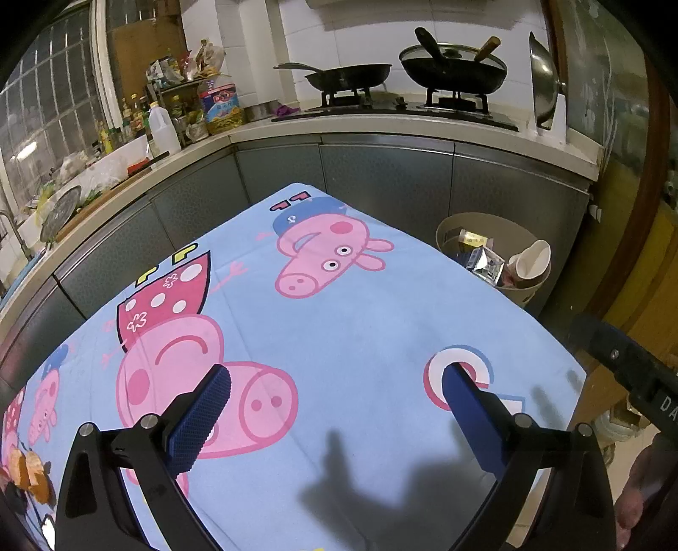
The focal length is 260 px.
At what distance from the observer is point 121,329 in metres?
0.305

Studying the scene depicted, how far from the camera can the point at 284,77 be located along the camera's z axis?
946 millimetres

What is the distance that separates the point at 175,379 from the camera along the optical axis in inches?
9.53

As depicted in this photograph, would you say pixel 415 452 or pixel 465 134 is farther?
pixel 465 134

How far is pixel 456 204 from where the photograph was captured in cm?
58.8

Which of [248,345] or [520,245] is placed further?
[520,245]

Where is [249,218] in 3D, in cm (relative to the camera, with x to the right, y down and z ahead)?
(-15.9, -13.4, 45.2)

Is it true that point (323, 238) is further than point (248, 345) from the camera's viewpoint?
Yes

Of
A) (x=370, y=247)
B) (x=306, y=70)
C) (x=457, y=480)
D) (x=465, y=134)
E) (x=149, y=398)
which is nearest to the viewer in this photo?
(x=457, y=480)

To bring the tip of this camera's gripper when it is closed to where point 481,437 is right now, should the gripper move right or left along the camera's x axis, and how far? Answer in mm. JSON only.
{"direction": "right", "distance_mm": 50}

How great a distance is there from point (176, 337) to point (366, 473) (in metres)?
0.269

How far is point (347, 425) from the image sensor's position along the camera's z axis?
7.98 inches

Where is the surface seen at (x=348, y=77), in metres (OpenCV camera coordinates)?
(0.043, -0.679, 0.620)

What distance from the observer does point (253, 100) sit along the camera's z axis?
1023 mm

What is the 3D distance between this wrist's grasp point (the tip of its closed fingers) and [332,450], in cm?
11.5

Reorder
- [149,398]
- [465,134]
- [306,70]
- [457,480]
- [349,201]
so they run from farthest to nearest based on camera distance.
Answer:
[306,70] > [349,201] > [465,134] > [149,398] > [457,480]

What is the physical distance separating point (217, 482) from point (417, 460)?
0.177m

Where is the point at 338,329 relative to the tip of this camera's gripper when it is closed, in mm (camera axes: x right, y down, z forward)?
(3, 6, 140)

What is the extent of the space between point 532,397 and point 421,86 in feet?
3.697

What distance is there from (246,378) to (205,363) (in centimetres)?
5.8

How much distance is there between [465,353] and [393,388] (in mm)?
83

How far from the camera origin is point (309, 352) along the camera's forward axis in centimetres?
25.5

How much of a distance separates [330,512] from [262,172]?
95.4cm

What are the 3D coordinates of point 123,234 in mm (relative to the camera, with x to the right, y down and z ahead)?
(-628, -167, 564)

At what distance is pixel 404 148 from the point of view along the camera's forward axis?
56.2cm

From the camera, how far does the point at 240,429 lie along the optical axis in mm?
204

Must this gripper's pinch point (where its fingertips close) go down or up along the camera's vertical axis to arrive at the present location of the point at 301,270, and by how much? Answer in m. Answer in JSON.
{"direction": "up", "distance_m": 0.062}
